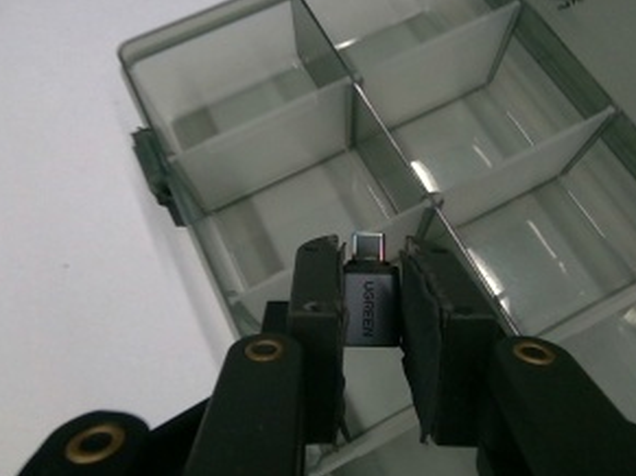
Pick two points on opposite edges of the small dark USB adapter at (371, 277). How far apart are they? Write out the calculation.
Real size ≈ 2.3 cm
Endpoints: (371, 234), (371, 346)
Apparent size = 346 - 234 = 112 px
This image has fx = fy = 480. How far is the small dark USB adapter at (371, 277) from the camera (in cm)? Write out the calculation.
Depth = focal length · real size / apparent size = 480 · 2.3 / 112 = 9.9 cm
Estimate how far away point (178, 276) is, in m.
0.17
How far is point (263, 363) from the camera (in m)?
0.07
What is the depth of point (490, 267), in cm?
16.9
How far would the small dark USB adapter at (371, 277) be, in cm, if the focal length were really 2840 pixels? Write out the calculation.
Depth = focal length · real size / apparent size = 2840 · 2.3 / 112 = 58.3 cm
